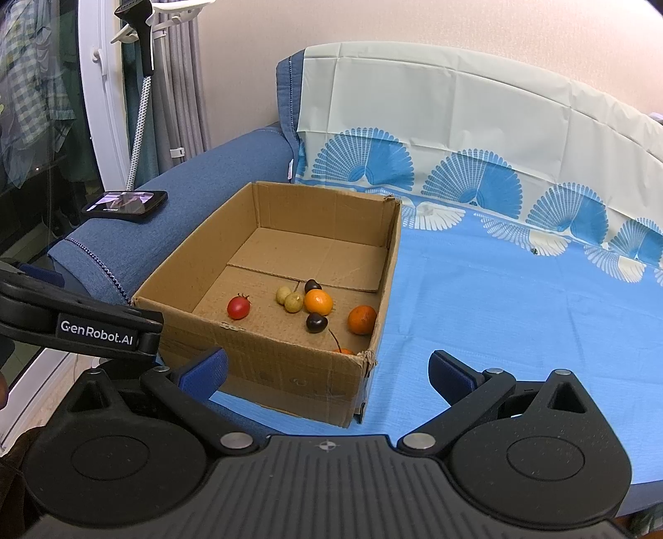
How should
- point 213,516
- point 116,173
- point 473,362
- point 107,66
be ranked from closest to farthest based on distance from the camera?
point 213,516, point 473,362, point 107,66, point 116,173

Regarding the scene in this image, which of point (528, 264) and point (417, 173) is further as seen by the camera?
point (417, 173)

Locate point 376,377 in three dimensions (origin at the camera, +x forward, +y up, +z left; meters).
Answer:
(0.391, -0.130, -0.063)

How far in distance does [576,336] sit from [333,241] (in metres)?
0.500

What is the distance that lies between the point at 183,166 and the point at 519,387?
25.96 inches

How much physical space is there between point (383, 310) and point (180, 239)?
331 millimetres

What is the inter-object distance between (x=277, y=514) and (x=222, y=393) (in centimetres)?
37.5

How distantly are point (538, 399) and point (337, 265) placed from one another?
0.474m

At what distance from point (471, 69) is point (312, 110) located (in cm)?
43.7

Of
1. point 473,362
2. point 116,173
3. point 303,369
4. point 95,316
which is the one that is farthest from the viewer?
point 116,173

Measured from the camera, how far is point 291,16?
28.95 inches

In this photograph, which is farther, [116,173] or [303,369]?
[116,173]

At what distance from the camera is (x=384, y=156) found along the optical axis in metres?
0.748

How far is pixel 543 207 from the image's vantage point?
66.5 centimetres

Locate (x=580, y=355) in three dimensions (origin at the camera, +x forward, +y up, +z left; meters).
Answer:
(0.385, -0.132, -0.427)

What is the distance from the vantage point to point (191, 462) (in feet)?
0.155

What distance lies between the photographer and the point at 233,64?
894 millimetres

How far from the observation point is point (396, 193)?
78.1 centimetres

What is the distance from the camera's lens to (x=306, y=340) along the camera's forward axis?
40.7 cm

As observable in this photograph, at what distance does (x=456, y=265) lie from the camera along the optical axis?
0.580m

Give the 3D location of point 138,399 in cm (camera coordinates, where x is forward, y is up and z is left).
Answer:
(7.7, -3.7, 5.8)

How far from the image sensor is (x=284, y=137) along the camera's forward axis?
78.9 cm

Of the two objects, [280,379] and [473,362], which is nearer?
[280,379]
